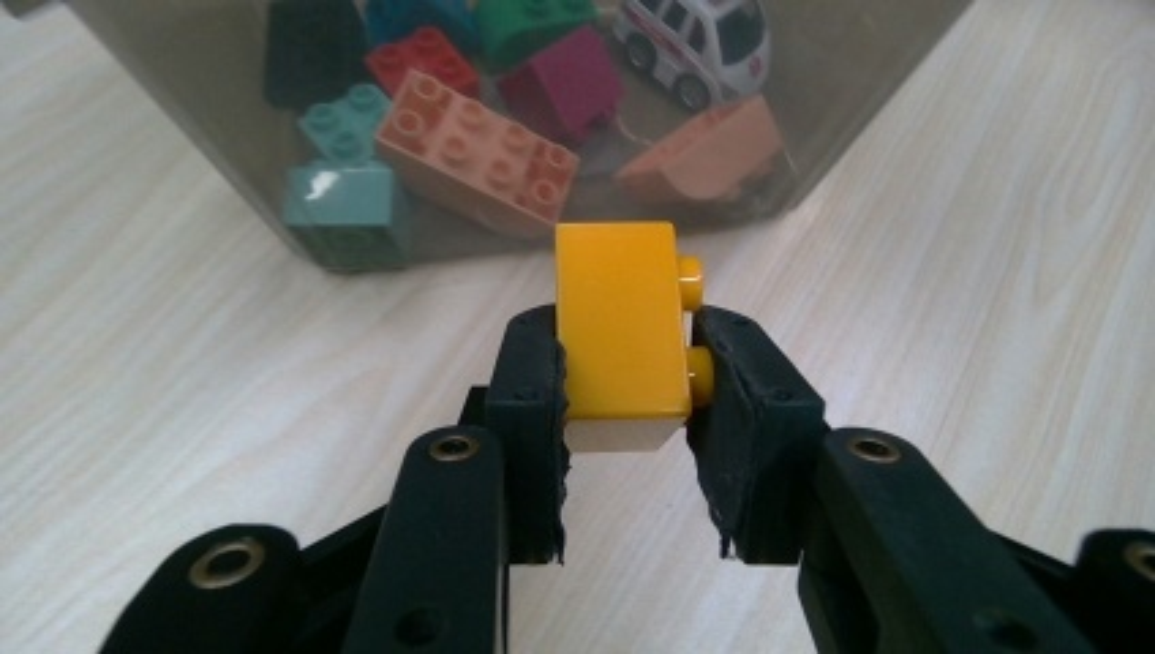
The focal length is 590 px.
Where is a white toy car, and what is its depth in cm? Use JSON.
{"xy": [695, 42], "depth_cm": 13.7}
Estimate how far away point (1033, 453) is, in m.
0.19
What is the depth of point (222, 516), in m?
0.17
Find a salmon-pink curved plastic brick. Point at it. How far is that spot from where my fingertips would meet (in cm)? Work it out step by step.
Where the fingertips would meet: at (627, 366), depth ≈ 11.4 cm
Salmon-pink curved plastic brick: at (715, 153), depth ≈ 17.9 cm
Forward = object depth - fingertip depth = 17.9 - 11.4 = 6.5 cm
Right of the fingertips ≈ 3.2 cm
Down from the fingertips ≈ -6.0 cm
Distance = √(forward² + right² + down²) = √(6.5² + 3.2² + (-6.0)²) = 9.4 cm
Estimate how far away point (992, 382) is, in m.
0.20
